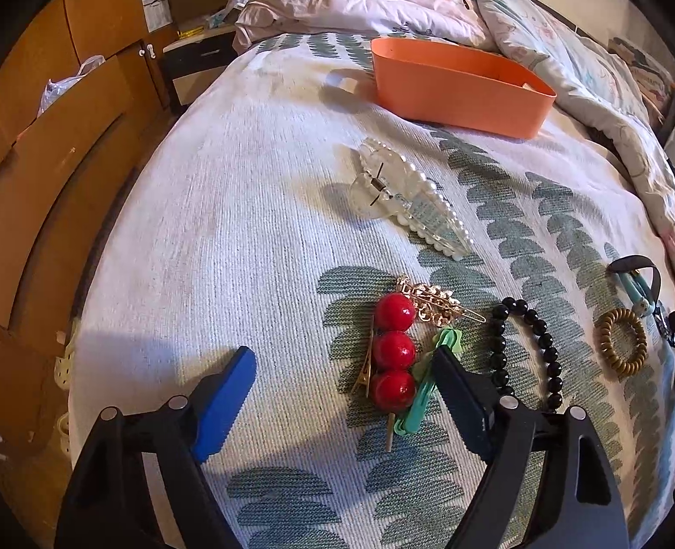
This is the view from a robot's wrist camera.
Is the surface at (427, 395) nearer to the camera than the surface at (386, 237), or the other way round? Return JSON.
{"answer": "surface at (427, 395)"}

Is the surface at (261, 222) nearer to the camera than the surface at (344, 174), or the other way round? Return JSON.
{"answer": "surface at (261, 222)"}

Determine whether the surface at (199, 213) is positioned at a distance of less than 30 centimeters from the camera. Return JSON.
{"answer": true}

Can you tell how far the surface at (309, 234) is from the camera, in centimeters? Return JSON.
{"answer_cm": 14.8}

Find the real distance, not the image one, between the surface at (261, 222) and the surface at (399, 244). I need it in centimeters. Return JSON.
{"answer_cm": 8.2}

